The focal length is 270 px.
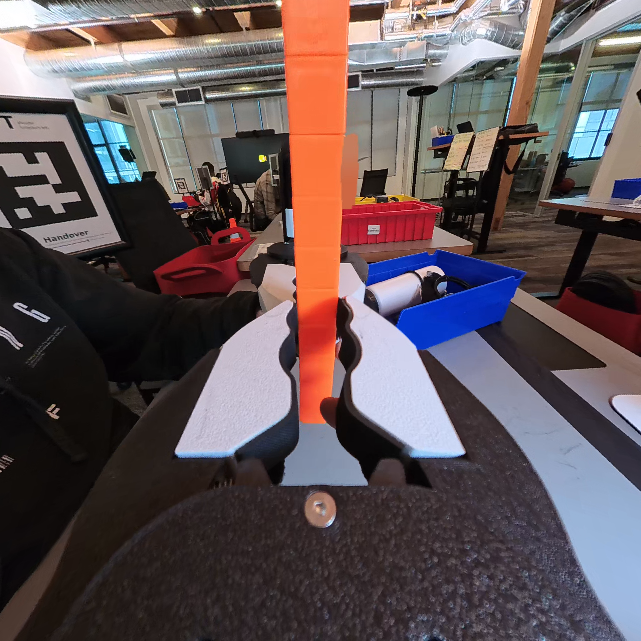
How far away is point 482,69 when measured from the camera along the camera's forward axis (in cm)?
496.4

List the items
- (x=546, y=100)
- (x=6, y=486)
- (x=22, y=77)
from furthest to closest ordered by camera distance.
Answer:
(x=546, y=100), (x=22, y=77), (x=6, y=486)

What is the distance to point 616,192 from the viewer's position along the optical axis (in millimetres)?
1754

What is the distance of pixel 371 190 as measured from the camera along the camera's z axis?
4215mm

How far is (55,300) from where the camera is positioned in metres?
0.35

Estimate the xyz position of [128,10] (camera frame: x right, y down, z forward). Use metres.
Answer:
(-1.958, -3.159, 2.741)

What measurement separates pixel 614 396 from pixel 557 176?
6.25m

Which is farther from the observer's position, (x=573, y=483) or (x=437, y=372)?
(x=573, y=483)

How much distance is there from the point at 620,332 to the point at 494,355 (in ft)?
5.34

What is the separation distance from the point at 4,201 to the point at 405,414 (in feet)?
2.72

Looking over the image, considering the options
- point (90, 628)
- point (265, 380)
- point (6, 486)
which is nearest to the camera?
point (90, 628)

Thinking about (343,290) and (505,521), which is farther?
(343,290)

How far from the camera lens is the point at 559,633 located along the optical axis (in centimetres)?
3.7

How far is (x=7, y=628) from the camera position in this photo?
0.667 feet

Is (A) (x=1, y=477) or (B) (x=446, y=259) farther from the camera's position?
(B) (x=446, y=259)

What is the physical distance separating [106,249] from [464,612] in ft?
2.87

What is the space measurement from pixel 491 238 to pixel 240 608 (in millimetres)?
4630

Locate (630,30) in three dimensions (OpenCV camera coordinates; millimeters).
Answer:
(4136, -3872, 3592)

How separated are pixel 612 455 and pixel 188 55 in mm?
6179

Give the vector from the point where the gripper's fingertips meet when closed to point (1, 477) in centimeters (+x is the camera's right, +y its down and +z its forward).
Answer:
(-28.9, 15.1, 10.0)

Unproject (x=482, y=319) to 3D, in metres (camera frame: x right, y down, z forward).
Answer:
(0.304, -0.001, 0.504)

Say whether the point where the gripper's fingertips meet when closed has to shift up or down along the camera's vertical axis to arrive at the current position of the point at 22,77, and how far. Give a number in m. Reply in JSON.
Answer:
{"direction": "up", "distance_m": 3.411}

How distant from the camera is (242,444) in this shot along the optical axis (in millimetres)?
64

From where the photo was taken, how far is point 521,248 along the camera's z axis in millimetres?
3320

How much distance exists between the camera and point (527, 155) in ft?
15.78

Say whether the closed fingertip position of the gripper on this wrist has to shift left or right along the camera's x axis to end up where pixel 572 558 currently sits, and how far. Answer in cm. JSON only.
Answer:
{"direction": "right", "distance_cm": 4.4}

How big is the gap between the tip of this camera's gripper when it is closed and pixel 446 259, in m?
0.59
